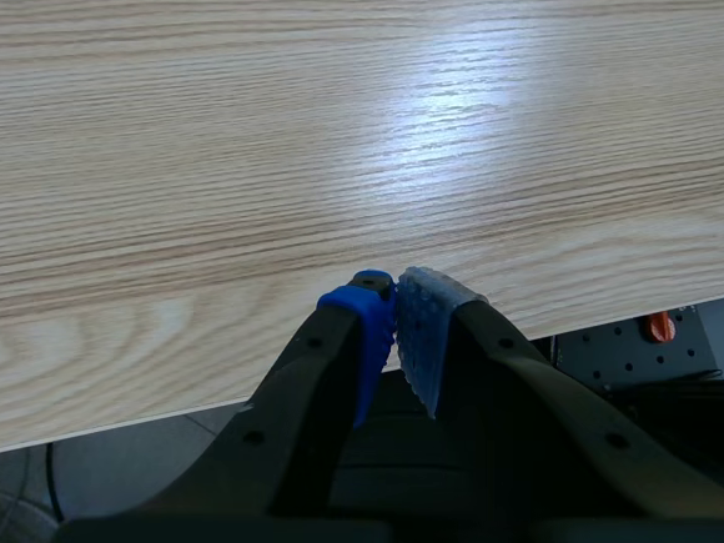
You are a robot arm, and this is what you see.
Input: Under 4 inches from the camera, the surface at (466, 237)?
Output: no
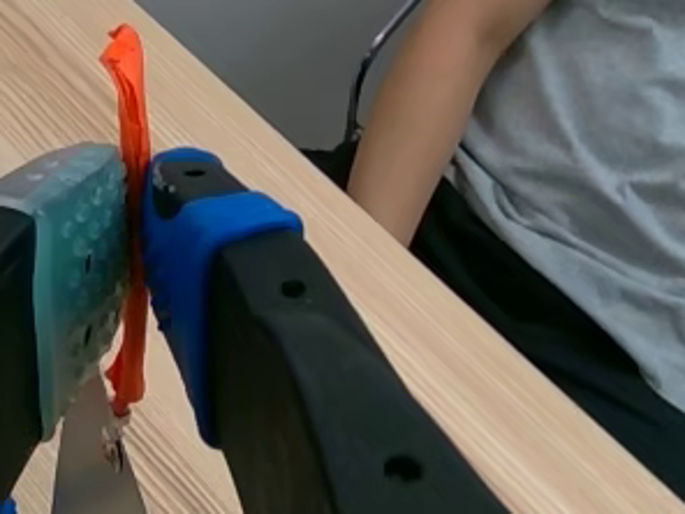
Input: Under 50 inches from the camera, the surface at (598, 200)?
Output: yes
